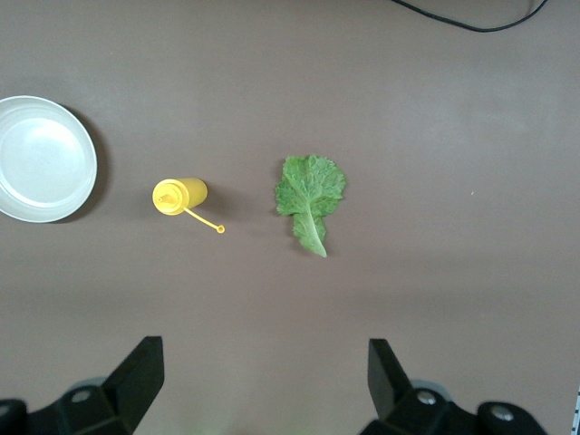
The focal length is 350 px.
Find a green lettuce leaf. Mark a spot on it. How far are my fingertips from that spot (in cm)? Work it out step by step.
Where the fingertips would meet: pixel (269, 346), depth ≈ 16.4 cm
Green lettuce leaf: pixel (311, 186), depth ≈ 58.6 cm
Ahead = object depth − fingertip depth = 58.6 − 16.4 = 42.2 cm
Right of the fingertips ≈ 4.2 cm
Down from the fingertips ≈ -11.5 cm
Straight-line distance = √(ahead² + right² + down²) = √(42.2² + 4.2² + (-11.5)²) = 43.9 cm
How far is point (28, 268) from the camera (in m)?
0.604
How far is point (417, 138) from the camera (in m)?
0.603
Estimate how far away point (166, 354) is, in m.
0.640
